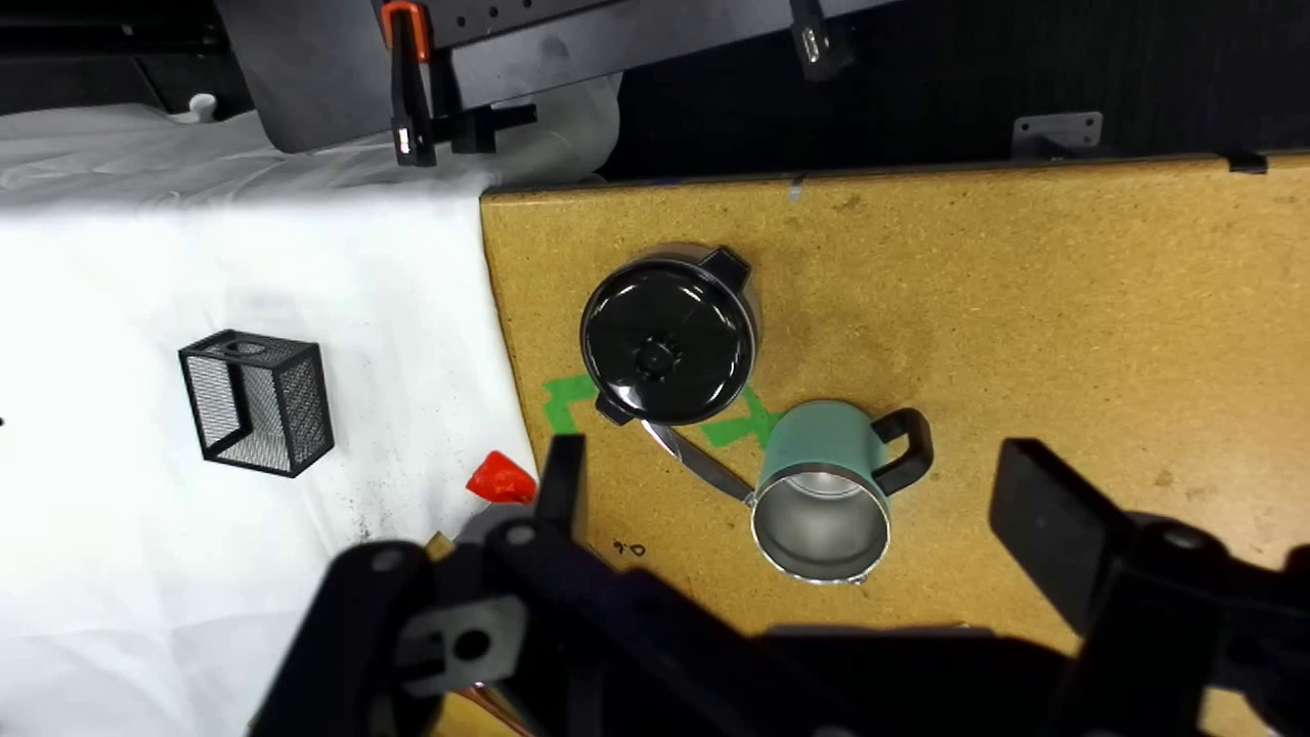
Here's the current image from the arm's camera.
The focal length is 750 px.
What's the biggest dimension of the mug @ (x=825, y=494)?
12.8 cm
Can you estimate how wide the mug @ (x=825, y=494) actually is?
8.5 cm
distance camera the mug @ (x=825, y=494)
55.9 cm
